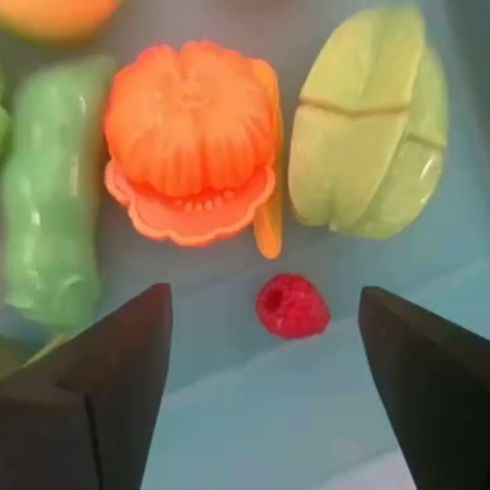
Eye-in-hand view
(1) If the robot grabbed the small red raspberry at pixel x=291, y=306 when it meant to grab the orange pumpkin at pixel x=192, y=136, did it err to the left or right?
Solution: Right.
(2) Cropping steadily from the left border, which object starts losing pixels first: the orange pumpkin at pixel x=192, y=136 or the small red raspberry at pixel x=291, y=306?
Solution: The orange pumpkin.
